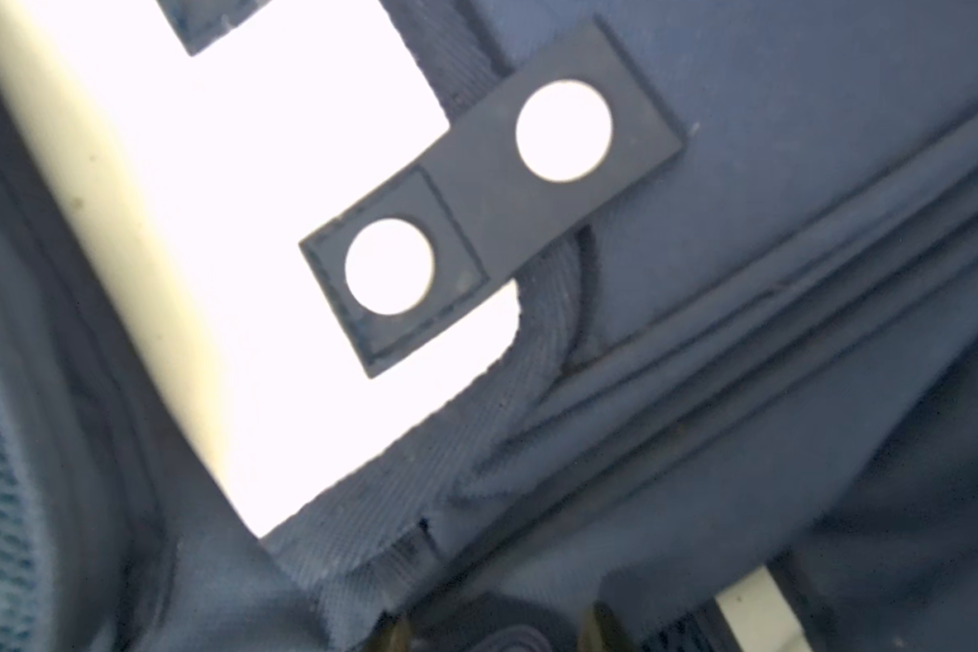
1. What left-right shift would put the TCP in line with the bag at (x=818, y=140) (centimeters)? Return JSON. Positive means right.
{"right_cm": 4.6}
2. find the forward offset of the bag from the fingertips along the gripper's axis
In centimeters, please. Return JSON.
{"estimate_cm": 2.0}
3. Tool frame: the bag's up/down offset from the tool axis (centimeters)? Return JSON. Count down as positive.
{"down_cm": -7.2}
